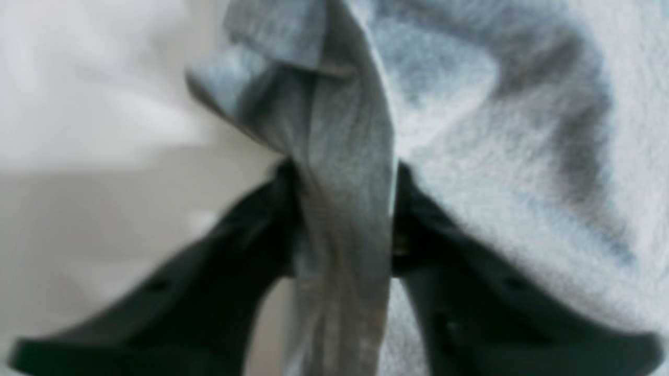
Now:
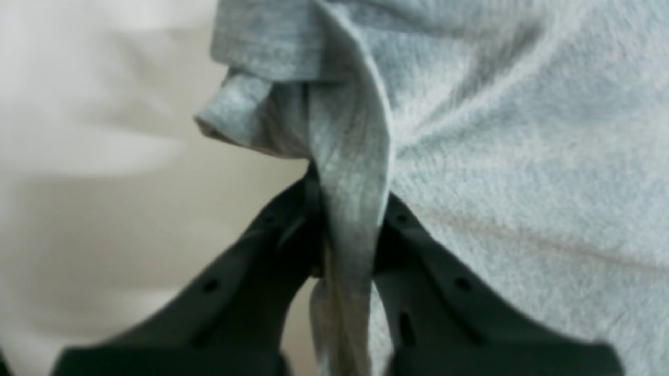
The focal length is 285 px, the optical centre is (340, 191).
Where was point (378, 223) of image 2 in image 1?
moved
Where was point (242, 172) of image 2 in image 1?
[52, 207]
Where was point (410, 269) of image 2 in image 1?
on the gripper
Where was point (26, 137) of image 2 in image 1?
out of view
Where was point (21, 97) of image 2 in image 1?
out of view
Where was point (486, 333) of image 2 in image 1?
on the gripper
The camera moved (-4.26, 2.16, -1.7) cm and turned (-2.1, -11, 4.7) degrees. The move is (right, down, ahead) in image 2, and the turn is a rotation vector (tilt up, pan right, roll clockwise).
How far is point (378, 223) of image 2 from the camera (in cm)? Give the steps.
Match in image 1: it moved, so can't triangulate
Depth by eye ≈ 8.9 cm
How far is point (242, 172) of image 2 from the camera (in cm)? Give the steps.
Match in image 1: (52, 207)
Lens distortion: small
Without the rotation = (52, 207) rotated by (2.1, 11, -4.7) degrees = (147, 213)
Disparity in x = 147 - 242 = -95 px
Pixels from centre = 147 - 340 = -193 px
Depth = (focal length · move right - pixels from centre · move ahead) / disparity = (285 · (-4.26) - (-193) · (-1.7)) / (-95) = (-1214.1 - 328.1) / (-95) = -1542.2 / (-95) = 16.2 cm
